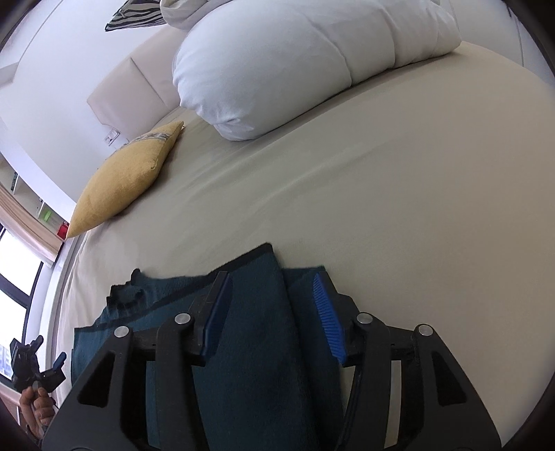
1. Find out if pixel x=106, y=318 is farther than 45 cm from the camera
no
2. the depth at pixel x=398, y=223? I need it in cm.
16.2 cm
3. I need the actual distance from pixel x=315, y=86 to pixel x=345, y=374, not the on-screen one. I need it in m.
0.323 m
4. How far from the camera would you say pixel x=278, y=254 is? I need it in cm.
20.2 cm
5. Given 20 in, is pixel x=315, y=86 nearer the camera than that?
yes
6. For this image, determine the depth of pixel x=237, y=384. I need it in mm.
138 mm
